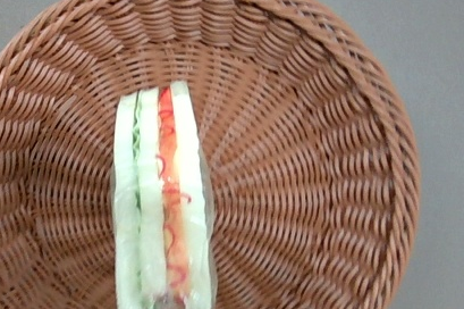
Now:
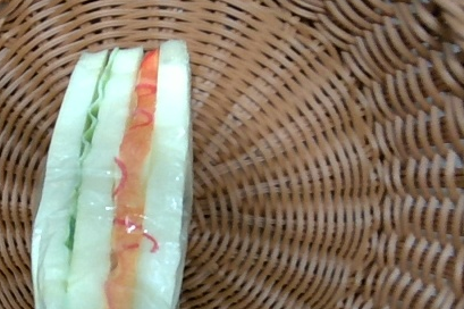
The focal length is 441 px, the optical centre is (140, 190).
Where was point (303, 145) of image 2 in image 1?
[275, 151]
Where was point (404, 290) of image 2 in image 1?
[347, 243]
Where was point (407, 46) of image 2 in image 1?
[333, 87]
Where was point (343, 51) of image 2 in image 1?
[297, 89]
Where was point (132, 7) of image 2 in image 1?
[160, 66]
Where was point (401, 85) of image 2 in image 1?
[333, 110]
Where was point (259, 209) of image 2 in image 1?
[249, 194]
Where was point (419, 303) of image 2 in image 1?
[356, 250]
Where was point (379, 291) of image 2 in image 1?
[332, 247]
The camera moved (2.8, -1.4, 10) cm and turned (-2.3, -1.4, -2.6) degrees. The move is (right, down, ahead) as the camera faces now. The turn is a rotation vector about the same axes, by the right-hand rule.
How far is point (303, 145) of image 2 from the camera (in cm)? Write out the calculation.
Match in image 1: (275, 151)
Lens distortion: small
With the camera's turn undone = (275, 151) rotated by (2.3, 1.4, 2.6) degrees = (290, 139)
Disparity in x = 290 - 303 = -13 px
Pixels from centre = 290 - 140 = 150 px
Depth = (focal length * move right - pixels from centre * move ahead) / disparity = (441 * 2.8 - 150 * 10) / (-13) = (1234.8 - 1500) / (-13) = -265.2 / (-13) = 20.4 cm
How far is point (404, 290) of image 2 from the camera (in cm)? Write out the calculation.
Match in image 1: (347, 243)
Lens distortion: small
With the camera's turn undone = (347, 243) rotated by (2.3, 1.4, 2.6) degrees = (357, 235)
Disparity in y = 235 - 290 = -55 px
Pixels from centre = 235 - 190 = 45 px
Depth = (focal length * move down - pixels from centre * move ahead) / disparity = (441 * (-1.4) - 45 * 10) / (-55) = (-617.4 - 450) / (-55) = -1067.4 / (-55) = 19.4 cm
